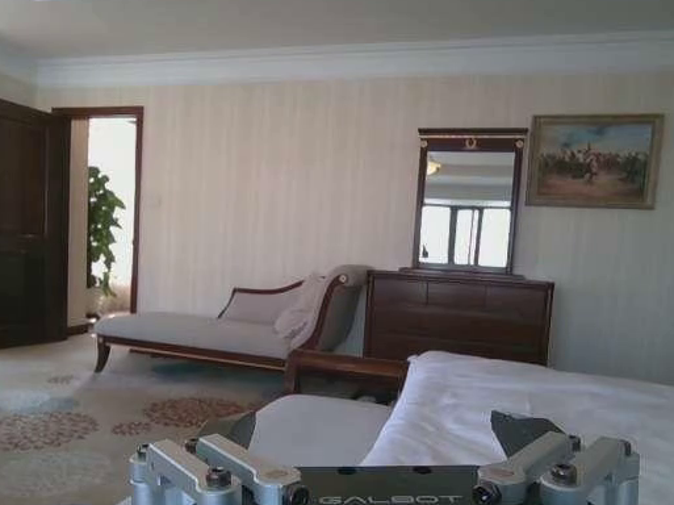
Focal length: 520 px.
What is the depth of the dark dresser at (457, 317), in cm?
319.3
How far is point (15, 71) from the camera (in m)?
4.265
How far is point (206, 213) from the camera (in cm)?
414.9
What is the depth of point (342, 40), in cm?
362.2
